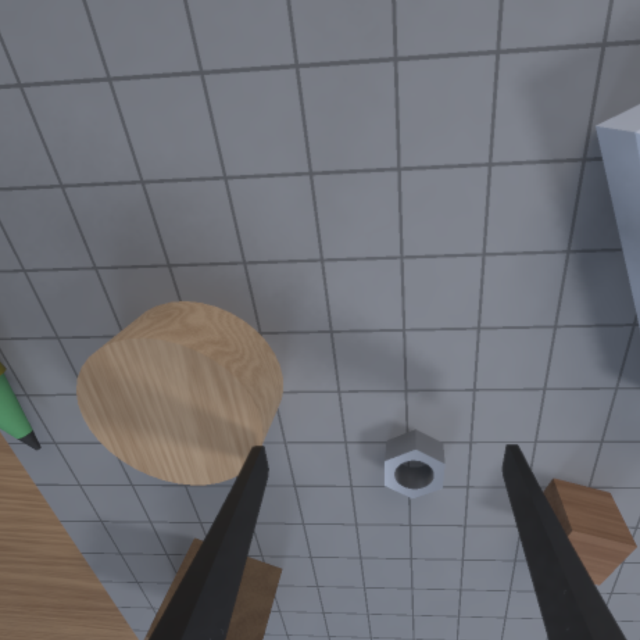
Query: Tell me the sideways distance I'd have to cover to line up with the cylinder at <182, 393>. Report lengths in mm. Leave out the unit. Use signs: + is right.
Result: -53
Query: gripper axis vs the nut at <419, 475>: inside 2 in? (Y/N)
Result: Y.
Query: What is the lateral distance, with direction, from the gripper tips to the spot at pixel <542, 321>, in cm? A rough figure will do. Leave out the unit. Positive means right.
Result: +4
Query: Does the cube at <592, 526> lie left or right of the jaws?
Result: right
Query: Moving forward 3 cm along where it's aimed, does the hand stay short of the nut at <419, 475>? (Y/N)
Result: N.
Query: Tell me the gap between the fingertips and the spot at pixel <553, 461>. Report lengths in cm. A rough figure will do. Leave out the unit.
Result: 7
